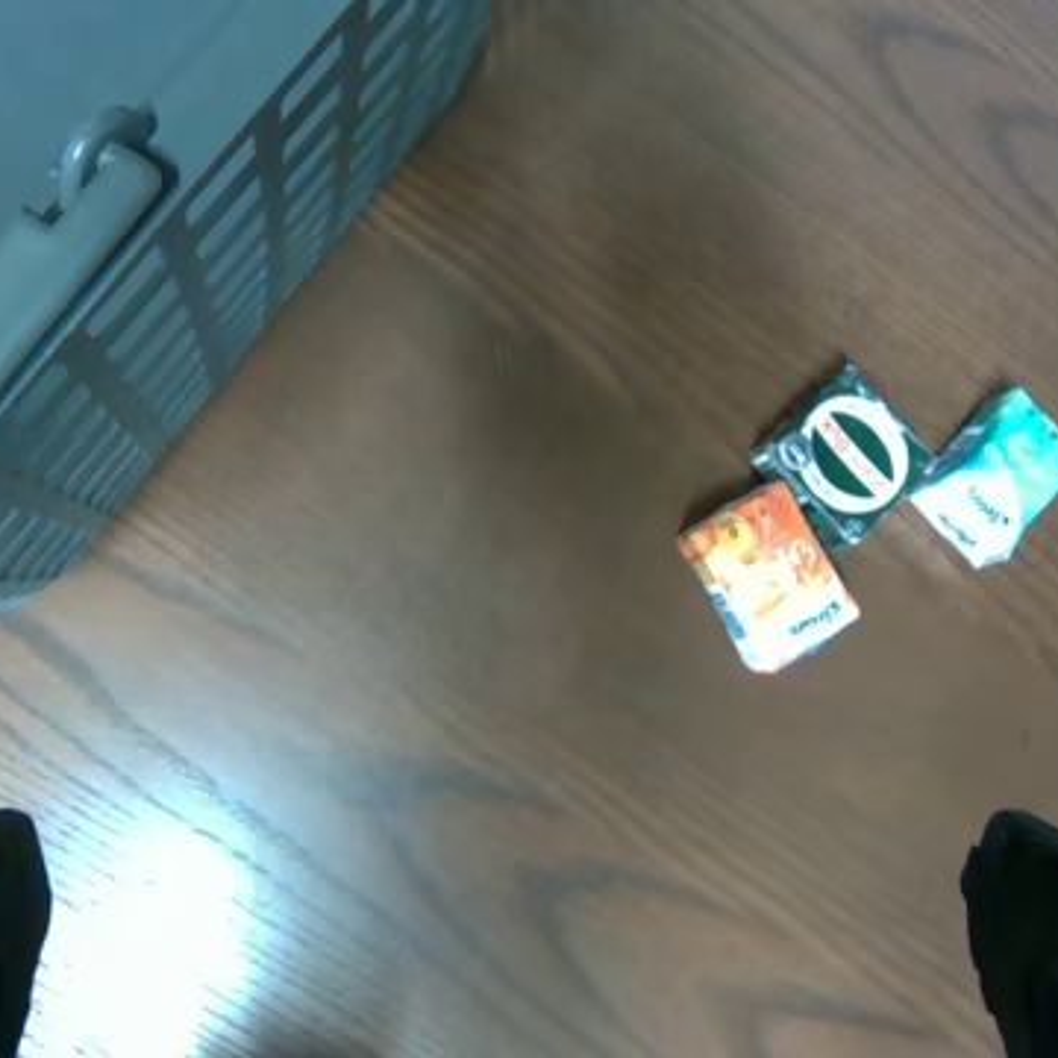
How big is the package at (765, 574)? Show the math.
Real span: about 7.6 cm
Opposite edges: (726, 506), (811, 651)
Span in the image = sqrt((811 - 726)^2 + (651 - 506)^2) = 168 px
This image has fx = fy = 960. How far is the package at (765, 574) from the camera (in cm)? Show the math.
Depth = focal length * real span / span in the image = 960 * 7.6 / 168 = 43.4 cm
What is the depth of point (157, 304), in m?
0.255
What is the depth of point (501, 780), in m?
0.432
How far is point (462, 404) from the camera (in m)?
0.449
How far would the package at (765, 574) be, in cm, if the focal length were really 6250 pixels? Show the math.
Depth = focal length * real span / span in the image = 6250 * 7.6 / 168 = 282.7 cm
